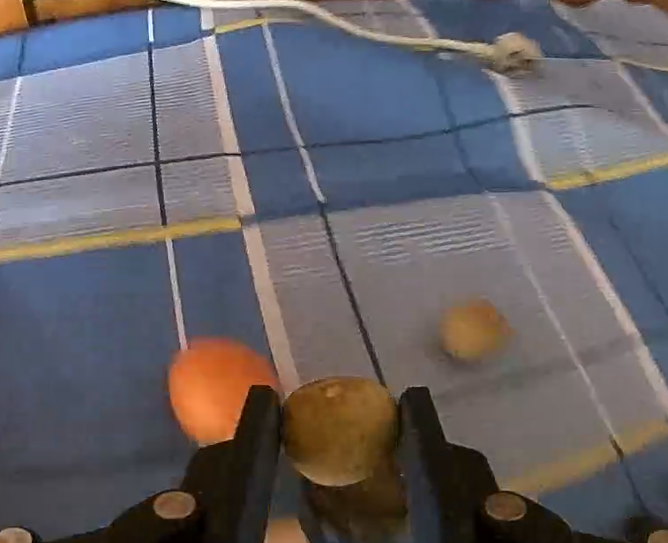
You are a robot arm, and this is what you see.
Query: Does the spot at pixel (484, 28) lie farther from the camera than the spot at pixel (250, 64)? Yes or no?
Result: Yes.
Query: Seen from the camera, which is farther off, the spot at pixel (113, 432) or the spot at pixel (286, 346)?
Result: The spot at pixel (286, 346).
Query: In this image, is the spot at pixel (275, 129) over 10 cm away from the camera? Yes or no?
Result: Yes.
